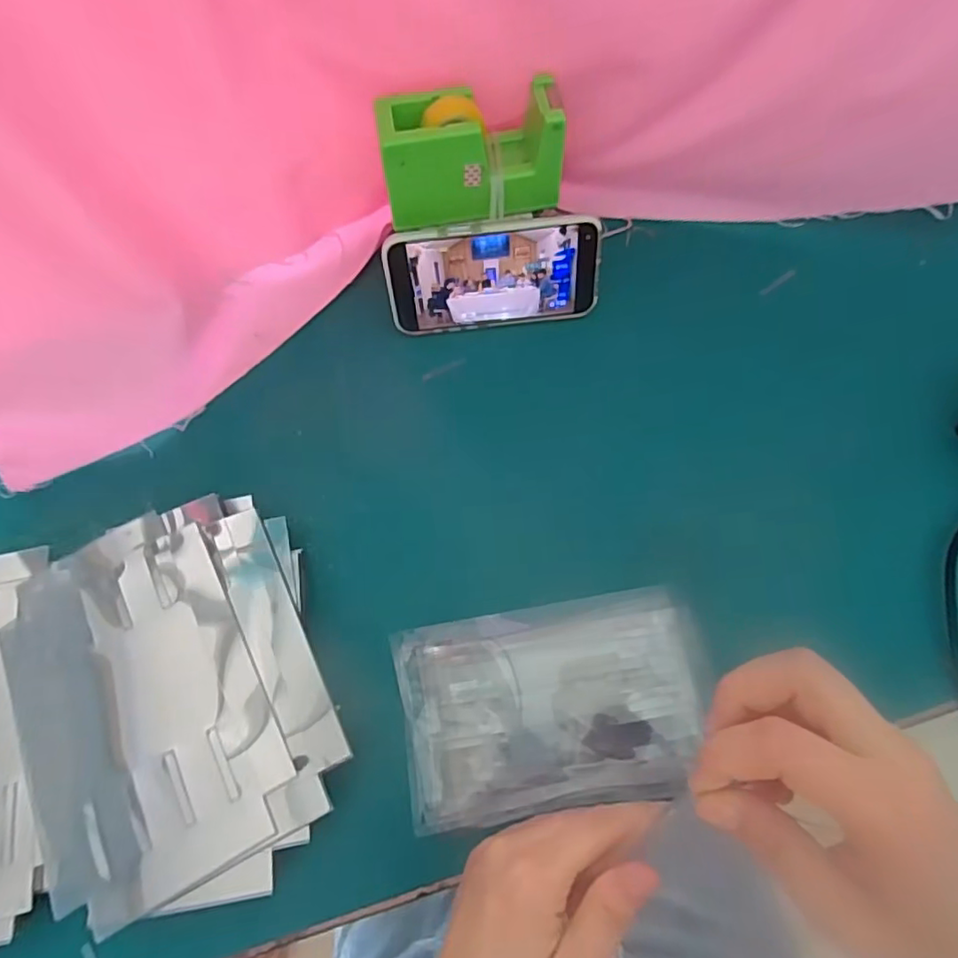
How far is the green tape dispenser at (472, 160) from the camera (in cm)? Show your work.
Edges: (382, 164), (564, 138)
Actual size parallel to the image plane ≈ 13.3 cm
Size in pixels = √((564 − 382)² + (164 − 138)²) = 184 px
Focal length ≈ 580 px
Distance = focal length × actual size ÷ size in pixels = 580 × 13.3 ÷ 184 = 41.9 cm
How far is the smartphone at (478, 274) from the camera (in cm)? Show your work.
Edges: (386, 285), (600, 262)
Actual size parallel to the image plane ≈ 16.4 cm
Size in pixels = √((600 − 386)² + (285 − 262)²) = 215 px
Distance = focal length × actual size ÷ size in pixels = 580 × 16.4 ÷ 215 = 44.2 cm
